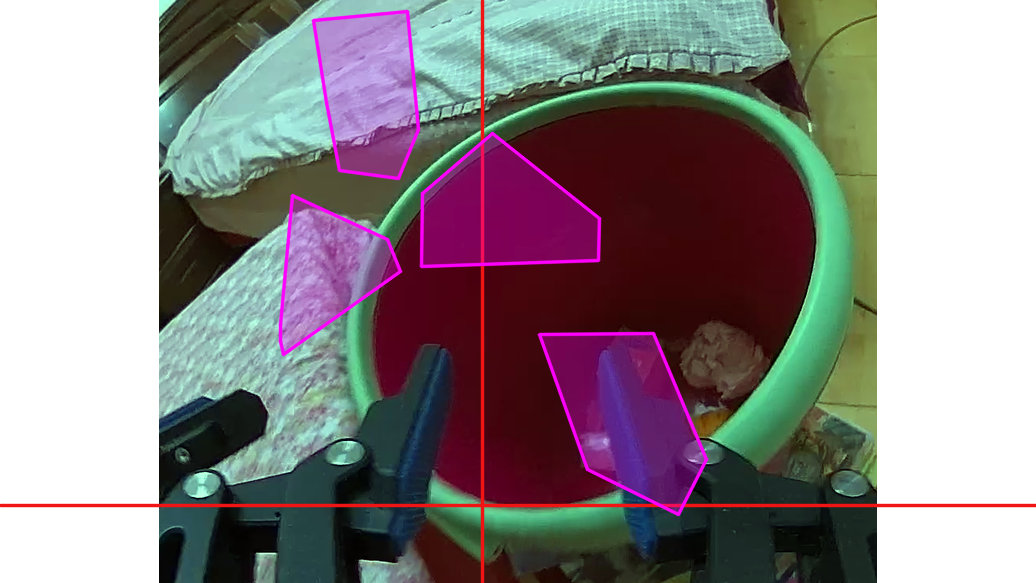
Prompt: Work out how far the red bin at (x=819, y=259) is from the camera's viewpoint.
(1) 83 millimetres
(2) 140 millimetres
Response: (2)

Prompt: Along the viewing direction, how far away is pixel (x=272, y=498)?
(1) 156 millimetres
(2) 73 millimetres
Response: (2)

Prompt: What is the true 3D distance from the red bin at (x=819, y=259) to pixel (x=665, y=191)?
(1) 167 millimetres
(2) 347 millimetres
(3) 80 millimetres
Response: (1)

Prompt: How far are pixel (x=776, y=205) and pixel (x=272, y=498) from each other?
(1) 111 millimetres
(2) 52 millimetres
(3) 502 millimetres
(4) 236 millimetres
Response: (4)

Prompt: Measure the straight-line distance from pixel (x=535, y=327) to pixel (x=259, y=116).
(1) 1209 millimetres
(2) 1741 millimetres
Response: (1)

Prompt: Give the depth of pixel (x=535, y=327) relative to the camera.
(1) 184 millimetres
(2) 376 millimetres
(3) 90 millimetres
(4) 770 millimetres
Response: (2)

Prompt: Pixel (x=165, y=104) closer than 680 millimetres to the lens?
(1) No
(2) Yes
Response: (1)

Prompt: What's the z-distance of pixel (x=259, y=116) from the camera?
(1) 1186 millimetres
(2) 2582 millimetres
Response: (1)

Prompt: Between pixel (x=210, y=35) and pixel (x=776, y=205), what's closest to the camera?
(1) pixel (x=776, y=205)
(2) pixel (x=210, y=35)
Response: (1)

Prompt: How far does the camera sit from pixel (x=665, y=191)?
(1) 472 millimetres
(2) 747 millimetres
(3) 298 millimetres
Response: (3)

